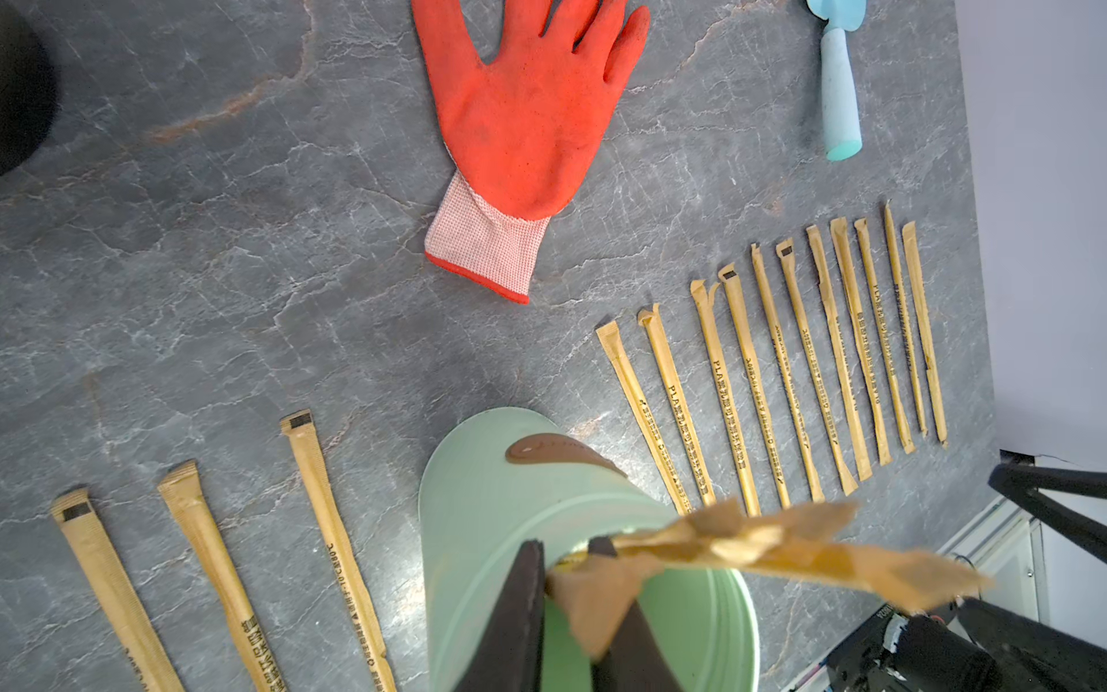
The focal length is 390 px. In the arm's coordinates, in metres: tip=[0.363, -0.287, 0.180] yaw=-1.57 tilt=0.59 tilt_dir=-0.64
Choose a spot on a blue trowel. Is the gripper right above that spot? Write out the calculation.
Blue trowel: at (839, 78)
Where the gripper would land: (558, 561)
Gap right in the picture ≈ 0.301 m
Gap up in the picture ≈ 0.253 m
Picture right, in the arm's axes = (cos(yaw), sin(yaw)) = (cos(-1.57), sin(-1.57)) = (0.001, -1.000)
Picture up, in the arm's axes = (-sin(yaw), cos(yaw)) = (1.000, 0.001)
Move = gap right × picture right + gap up × picture up = 0.301 × (0.001, -1.000) + 0.253 × (1.000, 0.001) = (0.253, -0.301) m
New position = tip + move = (0.363, -0.287) + (0.253, -0.301) = (0.616, -0.588) m
Length of the move = √(0.253² + (-0.301)²) = 0.393 m
Lined up (within 0.02 m)? 0.393 ≥ 0.02, so no
